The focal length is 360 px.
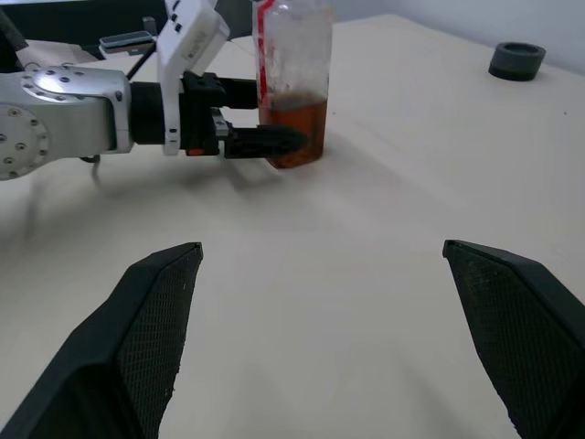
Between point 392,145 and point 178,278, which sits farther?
point 392,145

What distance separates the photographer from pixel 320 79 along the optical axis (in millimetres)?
308

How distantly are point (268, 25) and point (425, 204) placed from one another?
0.193 metres

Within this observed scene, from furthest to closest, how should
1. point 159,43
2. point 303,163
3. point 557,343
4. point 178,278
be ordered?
point 303,163 > point 159,43 > point 178,278 > point 557,343

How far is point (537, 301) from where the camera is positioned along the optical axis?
6.7cm

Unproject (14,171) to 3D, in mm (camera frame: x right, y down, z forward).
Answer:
(-192, -35, 251)

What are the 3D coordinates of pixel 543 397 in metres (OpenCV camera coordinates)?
(0.046, 0.032, 0.064)

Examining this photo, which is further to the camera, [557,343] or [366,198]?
[366,198]

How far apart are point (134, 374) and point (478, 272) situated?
3.07 inches

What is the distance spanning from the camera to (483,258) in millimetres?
85

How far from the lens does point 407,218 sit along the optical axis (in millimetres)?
296

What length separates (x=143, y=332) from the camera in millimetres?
65

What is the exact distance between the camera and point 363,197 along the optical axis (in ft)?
1.047

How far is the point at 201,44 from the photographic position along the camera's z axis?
247mm

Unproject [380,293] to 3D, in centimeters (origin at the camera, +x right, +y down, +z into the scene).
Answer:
(6.2, 4.8, 23.9)

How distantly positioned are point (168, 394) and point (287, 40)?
272 millimetres

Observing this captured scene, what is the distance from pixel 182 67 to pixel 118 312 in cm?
23.5

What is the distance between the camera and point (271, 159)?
1.146 ft

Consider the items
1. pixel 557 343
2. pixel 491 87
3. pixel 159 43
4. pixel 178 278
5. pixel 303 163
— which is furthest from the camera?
pixel 491 87

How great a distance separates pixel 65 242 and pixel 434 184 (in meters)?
0.319

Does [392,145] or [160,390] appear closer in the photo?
[160,390]

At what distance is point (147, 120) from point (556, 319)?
0.939 feet

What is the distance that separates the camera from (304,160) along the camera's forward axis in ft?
1.157
